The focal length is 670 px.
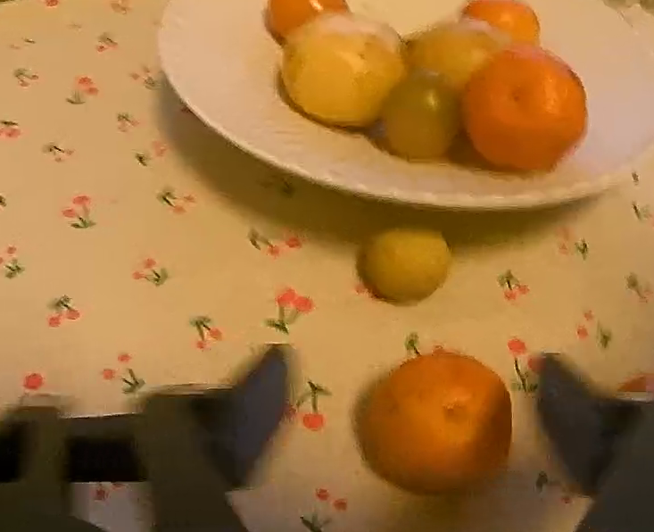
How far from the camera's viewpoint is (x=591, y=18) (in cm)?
28.8

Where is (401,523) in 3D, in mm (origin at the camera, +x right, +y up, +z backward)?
(18, -69, -168)

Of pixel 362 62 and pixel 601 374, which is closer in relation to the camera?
pixel 601 374

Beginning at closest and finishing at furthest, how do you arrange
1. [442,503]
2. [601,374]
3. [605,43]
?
[442,503], [601,374], [605,43]

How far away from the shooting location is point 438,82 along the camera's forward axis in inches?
8.84

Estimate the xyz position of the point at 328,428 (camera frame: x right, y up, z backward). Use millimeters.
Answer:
(0, -46, -187)

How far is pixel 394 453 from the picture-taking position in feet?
0.536

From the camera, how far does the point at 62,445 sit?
0.084m

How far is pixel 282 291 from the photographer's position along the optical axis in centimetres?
21.8

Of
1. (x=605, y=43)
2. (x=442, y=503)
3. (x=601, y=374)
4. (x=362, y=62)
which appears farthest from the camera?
(x=605, y=43)

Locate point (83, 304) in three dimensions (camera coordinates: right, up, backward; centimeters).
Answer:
(-8.0, -1.4, -20.8)

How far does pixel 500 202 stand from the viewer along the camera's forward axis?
0.188 metres

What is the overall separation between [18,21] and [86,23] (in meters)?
0.041

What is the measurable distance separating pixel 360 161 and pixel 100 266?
0.097 m

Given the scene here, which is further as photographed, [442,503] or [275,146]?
[275,146]

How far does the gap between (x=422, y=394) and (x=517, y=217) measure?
11.1cm

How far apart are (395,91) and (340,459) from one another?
0.127 metres

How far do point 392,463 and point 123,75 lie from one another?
0.712 feet

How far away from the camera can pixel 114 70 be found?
0.292 metres

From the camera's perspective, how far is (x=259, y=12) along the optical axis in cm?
28.4

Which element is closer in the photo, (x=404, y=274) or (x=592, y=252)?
(x=404, y=274)

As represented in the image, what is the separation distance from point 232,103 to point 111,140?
64 millimetres

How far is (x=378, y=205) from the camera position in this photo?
0.813 feet
